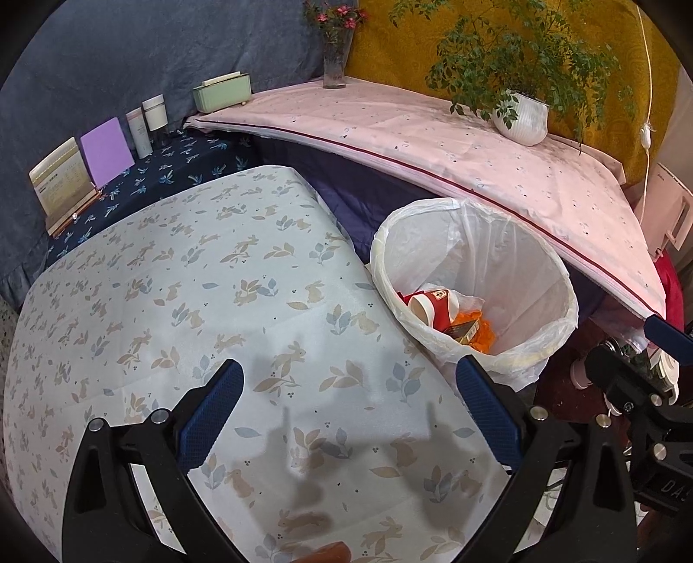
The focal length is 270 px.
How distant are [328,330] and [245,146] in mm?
710

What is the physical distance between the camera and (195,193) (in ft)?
1.251

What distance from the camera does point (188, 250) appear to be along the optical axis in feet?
0.943

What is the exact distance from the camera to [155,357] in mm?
196

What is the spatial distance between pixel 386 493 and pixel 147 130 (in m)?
1.114

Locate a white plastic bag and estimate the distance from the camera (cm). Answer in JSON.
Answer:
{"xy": [542, 269], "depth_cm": 28.8}

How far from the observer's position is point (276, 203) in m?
0.347

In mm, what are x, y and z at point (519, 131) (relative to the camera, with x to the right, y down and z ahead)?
(434, -378, 487)

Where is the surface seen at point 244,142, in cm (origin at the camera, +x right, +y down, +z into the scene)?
(-30.7, -41.5, 68.0)

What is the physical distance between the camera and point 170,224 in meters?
0.327

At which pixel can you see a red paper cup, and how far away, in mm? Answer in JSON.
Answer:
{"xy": [433, 305], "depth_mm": 359}

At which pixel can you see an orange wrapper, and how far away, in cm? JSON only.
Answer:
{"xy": [481, 336], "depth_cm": 34.4}

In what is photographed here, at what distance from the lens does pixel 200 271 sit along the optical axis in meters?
0.265

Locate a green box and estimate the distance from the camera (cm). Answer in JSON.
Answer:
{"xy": [221, 93], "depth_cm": 64.1}

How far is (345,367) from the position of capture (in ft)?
0.650

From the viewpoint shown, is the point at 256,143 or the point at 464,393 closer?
the point at 464,393

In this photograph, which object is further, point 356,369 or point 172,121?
point 172,121

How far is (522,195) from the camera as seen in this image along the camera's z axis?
0.322 m

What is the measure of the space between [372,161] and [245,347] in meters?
0.345

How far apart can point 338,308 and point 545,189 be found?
0.423 metres

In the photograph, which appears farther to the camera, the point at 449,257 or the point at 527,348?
the point at 449,257

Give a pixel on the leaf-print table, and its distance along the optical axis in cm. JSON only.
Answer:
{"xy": [173, 303], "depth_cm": 23.7}
